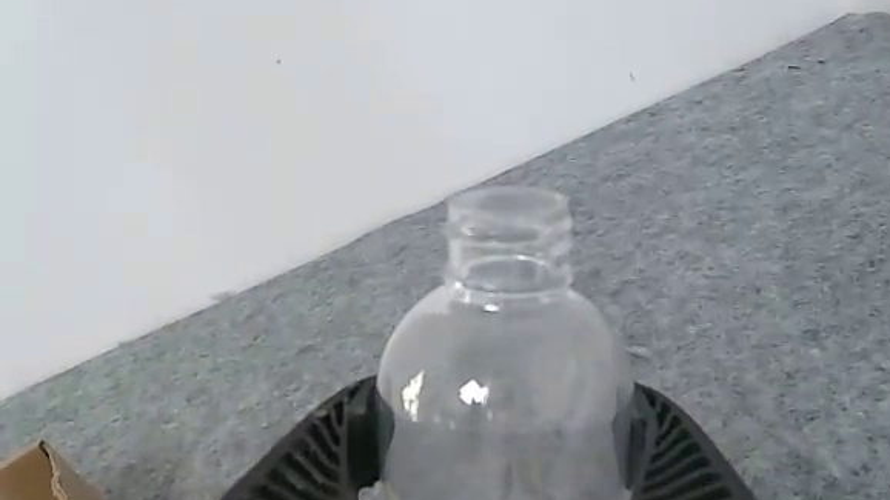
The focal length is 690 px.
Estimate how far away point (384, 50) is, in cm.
45.0
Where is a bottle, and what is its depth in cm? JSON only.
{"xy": [504, 383], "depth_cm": 11.4}
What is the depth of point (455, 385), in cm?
11.5
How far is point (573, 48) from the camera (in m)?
0.500
